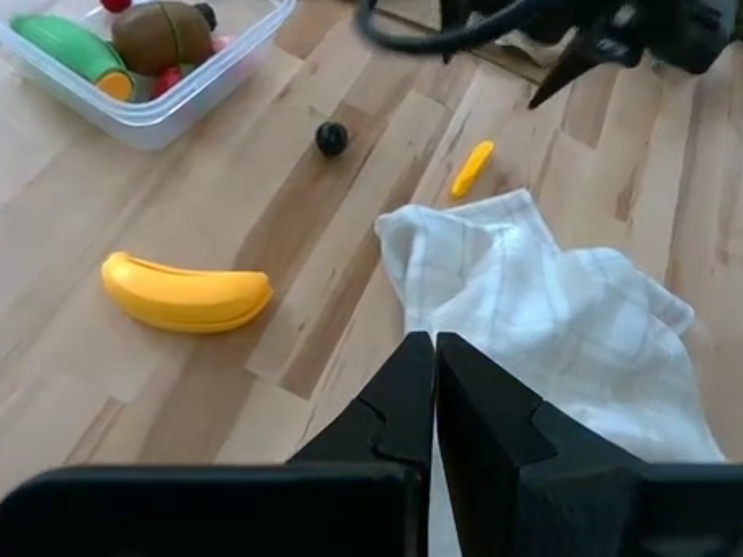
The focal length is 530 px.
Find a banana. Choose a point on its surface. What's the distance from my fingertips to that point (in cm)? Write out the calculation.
Where the fingertips would meet: pixel (442, 360), depth ~ 11.0 cm
Banana: pixel (185, 301), depth ~ 30.0 cm
Ahead = object depth - fingertip depth = 30.0 - 11.0 = 19.0 cm
Right of the fingertips ~ -12.8 cm
Down from the fingertips ~ 0.0 cm
Distance = sqrt(ahead**2 + right**2 + down**2) = sqrt(19.0**2 + (-12.8)**2 + 0.0**2) = 22.9 cm
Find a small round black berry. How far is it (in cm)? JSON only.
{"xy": [330, 138], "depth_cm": 39.2}
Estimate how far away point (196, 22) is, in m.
0.36
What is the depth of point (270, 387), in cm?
32.2
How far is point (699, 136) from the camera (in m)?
0.54
